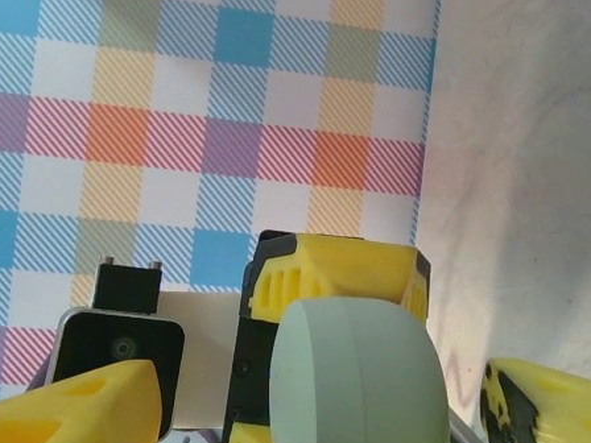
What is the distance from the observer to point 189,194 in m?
0.812

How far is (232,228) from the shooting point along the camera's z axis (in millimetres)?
823

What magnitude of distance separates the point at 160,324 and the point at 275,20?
717mm

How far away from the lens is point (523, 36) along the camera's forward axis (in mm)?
526

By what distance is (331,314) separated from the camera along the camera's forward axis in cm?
9.7

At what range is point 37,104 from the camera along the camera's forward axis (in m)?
0.778

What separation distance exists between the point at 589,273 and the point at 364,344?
0.382 metres

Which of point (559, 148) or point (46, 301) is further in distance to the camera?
point (46, 301)

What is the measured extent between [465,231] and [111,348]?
525 mm

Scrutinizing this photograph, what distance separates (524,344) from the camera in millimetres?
484

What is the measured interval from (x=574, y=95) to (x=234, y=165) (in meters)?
0.510

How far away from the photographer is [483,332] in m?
0.563

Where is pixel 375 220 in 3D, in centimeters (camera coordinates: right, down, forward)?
(13.1, -0.1, 84.8)

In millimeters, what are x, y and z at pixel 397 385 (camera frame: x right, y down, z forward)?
(17, 27, 87)

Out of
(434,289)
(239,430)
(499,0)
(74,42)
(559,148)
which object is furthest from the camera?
(74,42)

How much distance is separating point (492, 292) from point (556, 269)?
0.112 metres

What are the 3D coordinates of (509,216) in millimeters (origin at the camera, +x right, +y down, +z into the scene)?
(221, -5, 527)

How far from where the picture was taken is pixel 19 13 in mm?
765

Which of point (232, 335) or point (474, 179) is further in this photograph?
point (474, 179)

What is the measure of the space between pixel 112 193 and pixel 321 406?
0.771 metres

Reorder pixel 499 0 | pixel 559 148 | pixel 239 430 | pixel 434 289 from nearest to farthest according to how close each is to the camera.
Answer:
pixel 239 430, pixel 559 148, pixel 499 0, pixel 434 289

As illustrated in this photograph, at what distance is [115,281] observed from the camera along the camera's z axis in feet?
0.626

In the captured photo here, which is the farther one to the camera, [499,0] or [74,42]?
[74,42]
